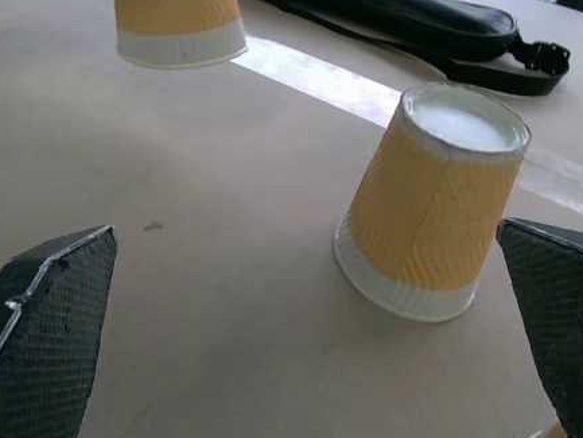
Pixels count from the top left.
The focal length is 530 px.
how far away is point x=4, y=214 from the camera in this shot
The camera is 250mm from point x=4, y=214.
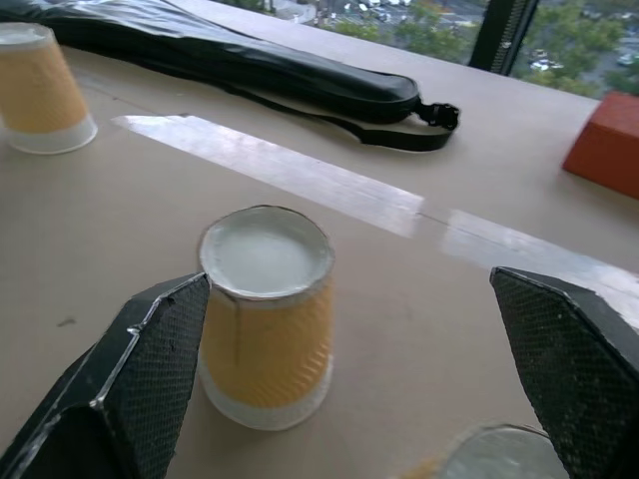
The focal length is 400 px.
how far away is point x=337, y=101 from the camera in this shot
The camera is 421mm from point x=337, y=101.
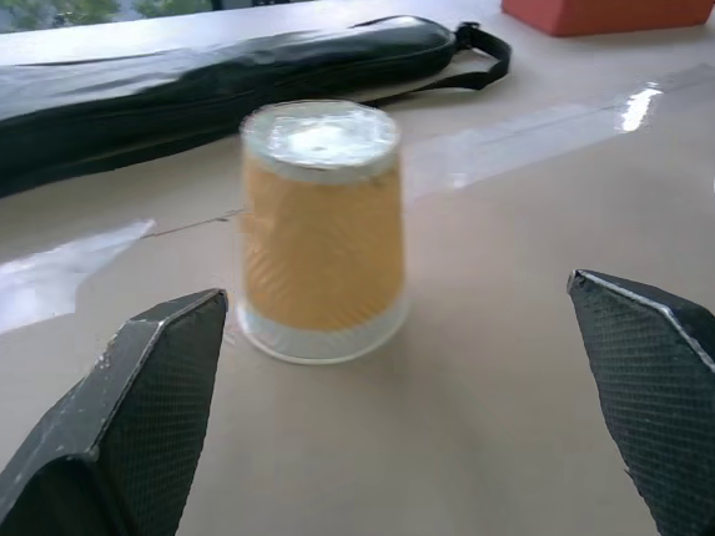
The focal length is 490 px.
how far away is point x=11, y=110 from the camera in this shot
The camera is 265mm from point x=11, y=110.
